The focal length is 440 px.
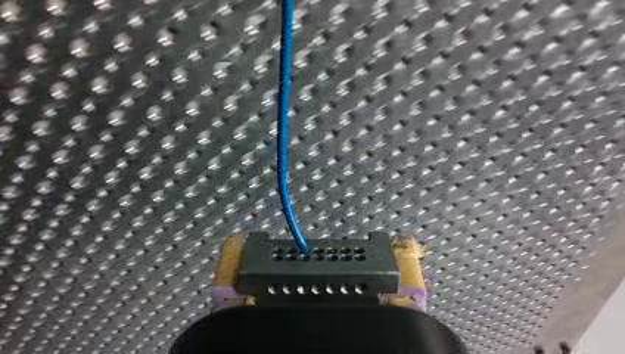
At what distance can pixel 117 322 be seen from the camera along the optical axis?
370 millimetres

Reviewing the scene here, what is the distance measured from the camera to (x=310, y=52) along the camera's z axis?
224 mm

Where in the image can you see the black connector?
[319, 275]

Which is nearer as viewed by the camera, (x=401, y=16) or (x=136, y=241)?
(x=401, y=16)

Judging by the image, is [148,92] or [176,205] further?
[176,205]

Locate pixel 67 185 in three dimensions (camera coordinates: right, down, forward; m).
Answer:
(-0.148, -0.003, 0.267)

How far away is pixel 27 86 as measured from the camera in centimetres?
22.0

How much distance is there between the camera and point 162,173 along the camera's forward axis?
269 mm

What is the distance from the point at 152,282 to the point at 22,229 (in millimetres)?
96

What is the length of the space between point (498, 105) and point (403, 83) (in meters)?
0.06

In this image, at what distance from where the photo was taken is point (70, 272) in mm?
322

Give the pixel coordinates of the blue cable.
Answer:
[283,133]

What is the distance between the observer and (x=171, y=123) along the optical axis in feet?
0.80

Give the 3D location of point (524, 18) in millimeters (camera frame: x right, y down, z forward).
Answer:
(105, -85, 223)

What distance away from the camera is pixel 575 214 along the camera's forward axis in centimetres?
34.2

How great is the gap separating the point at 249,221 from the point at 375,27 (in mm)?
155

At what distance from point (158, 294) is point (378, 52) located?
252mm

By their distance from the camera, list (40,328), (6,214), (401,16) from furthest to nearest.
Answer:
(40,328), (6,214), (401,16)

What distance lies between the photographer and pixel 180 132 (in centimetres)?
24.9
